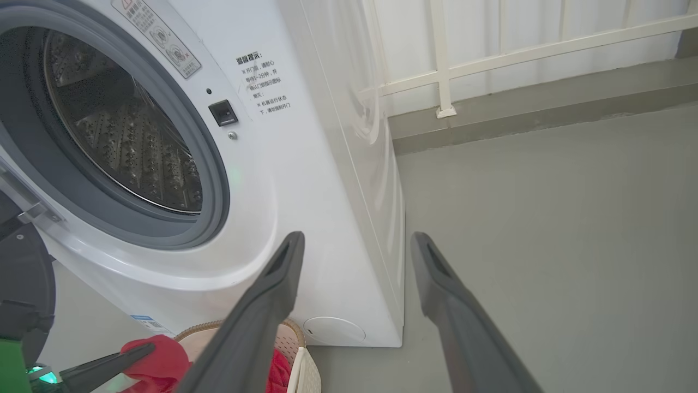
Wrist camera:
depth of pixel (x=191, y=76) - 22.4 centimeters.
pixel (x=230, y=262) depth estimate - 38.3 centimeters.
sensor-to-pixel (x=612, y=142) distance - 68.7 centimeters.
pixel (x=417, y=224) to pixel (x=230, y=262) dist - 44.8 centimeters.
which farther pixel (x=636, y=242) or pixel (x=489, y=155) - Pixel (x=489, y=155).
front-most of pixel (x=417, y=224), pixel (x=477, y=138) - Pixel (x=417, y=224).
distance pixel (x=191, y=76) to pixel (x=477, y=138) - 86.0 centimeters.
